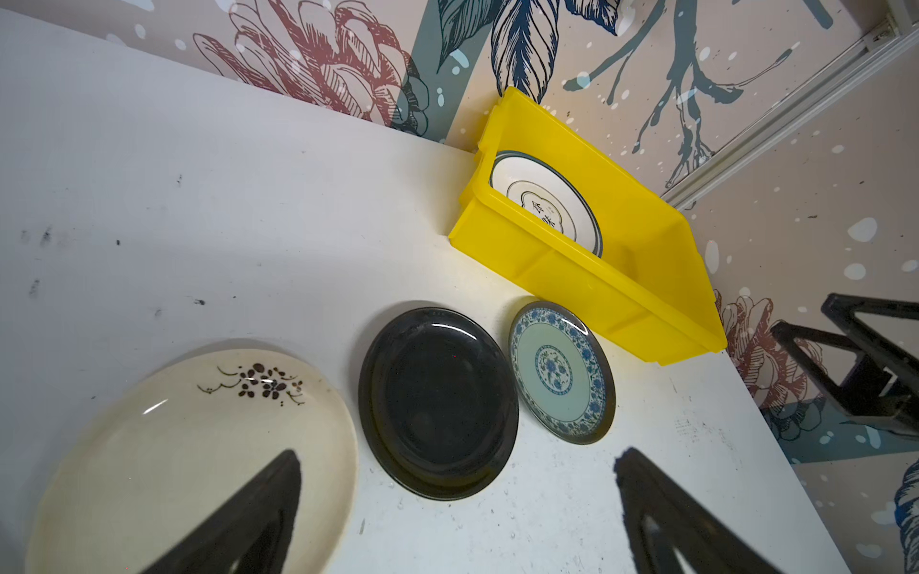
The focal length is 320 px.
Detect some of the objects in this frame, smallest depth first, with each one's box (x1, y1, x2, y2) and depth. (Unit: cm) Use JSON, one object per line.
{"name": "white plate", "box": [26, 350, 358, 574], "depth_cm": 18.8}
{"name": "black plate", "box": [359, 308, 518, 500], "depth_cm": 28.6}
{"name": "blue floral plate", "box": [509, 301, 615, 444], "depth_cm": 37.4}
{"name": "white plate", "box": [490, 151, 603, 256], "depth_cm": 48.6}
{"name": "yellow plastic bin", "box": [449, 88, 727, 365], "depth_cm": 55.2}

